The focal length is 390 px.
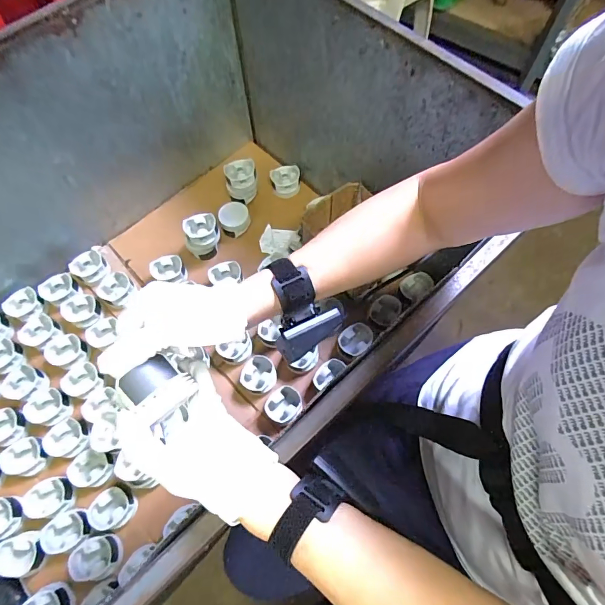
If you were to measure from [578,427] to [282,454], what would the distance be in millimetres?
231

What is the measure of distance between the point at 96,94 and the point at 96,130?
0.226 feet

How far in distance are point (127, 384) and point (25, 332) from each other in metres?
0.688

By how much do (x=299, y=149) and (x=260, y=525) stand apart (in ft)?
2.953

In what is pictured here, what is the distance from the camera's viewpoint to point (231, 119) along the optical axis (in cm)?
102.9

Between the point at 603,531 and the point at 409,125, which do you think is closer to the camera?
the point at 603,531

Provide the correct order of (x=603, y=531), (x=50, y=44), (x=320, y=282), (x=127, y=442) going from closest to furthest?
(x=603, y=531)
(x=127, y=442)
(x=320, y=282)
(x=50, y=44)

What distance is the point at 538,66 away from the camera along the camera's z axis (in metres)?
1.369

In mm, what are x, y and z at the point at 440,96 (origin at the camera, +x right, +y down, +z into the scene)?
(207, -307, 607)

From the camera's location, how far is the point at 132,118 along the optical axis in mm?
857

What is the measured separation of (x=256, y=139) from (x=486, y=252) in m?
0.852

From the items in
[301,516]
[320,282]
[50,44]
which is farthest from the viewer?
[50,44]

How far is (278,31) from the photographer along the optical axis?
30.80 inches

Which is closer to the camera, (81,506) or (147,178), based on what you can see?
(81,506)

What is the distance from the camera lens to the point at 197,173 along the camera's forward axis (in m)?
1.048

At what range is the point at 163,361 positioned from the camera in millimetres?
351

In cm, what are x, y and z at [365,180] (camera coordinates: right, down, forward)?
(13.8, -26.4, 87.3)

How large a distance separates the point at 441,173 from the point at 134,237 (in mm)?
846

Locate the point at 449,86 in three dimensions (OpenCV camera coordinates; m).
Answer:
(0.211, -0.309, 0.584)

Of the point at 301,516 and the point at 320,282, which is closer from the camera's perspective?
the point at 301,516

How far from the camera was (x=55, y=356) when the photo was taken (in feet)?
2.743

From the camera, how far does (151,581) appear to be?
30.5 centimetres

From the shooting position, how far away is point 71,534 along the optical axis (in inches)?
26.74
